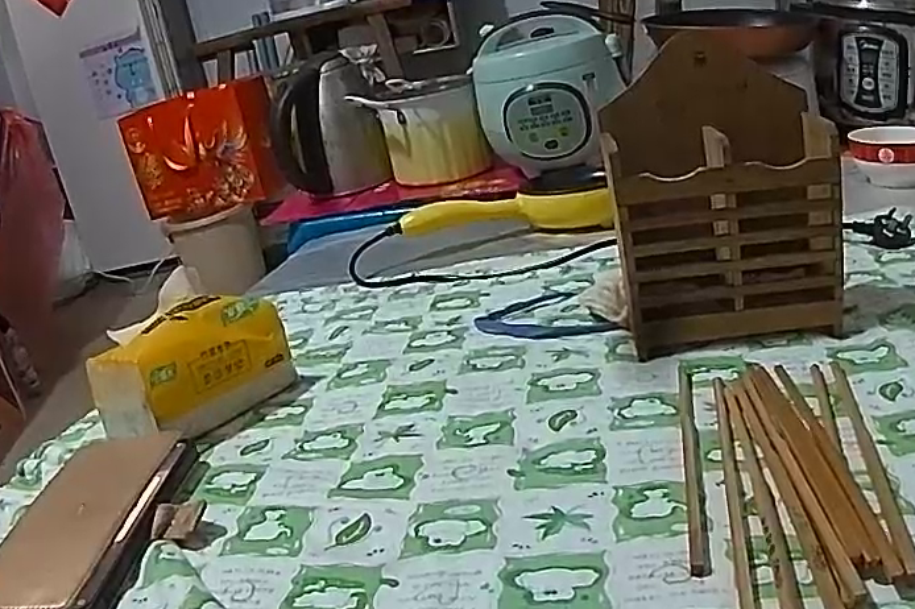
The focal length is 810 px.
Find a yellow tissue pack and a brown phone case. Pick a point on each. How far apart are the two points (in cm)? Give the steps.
Yellow tissue pack: pixel (199, 363), depth: about 50.0 cm
Brown phone case: pixel (61, 571), depth: about 34.9 cm
Gap in the image plane: about 11.0 cm
Depth gap = 50.0 - 34.9 = 15.1 cm
Distance = sqrt(gap in the image plane^2 + depth gap^2) = sqrt(11.0^2 + 15.1^2) = 18.7 cm
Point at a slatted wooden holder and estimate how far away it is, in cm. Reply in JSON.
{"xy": [720, 172], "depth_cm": 44.5}
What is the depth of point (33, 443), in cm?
174.3
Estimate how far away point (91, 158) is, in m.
2.490
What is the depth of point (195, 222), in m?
2.090
